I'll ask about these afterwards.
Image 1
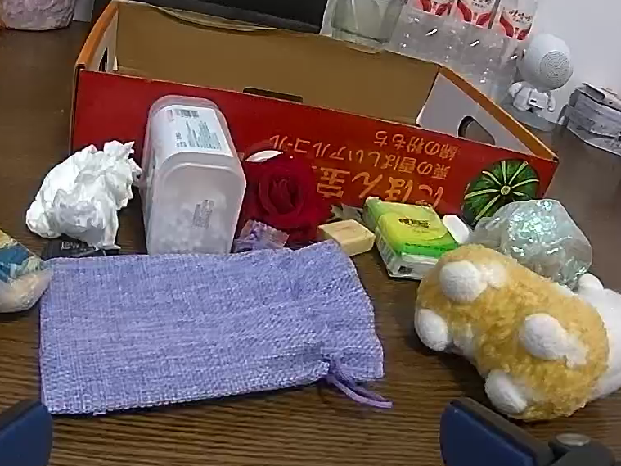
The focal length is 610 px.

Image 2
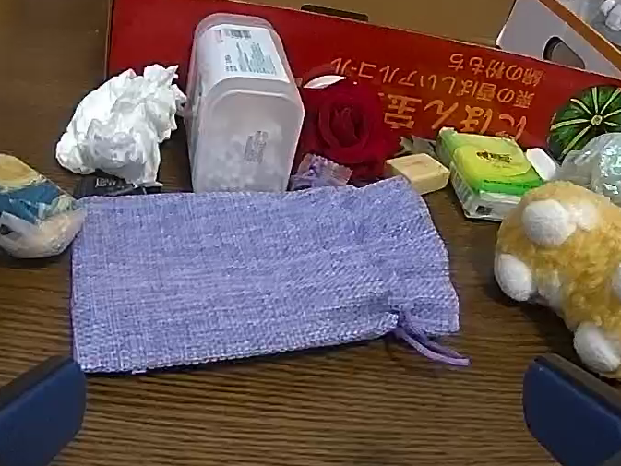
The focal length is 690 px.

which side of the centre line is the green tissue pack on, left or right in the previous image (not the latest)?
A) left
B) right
B
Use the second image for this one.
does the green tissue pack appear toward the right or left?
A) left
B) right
B
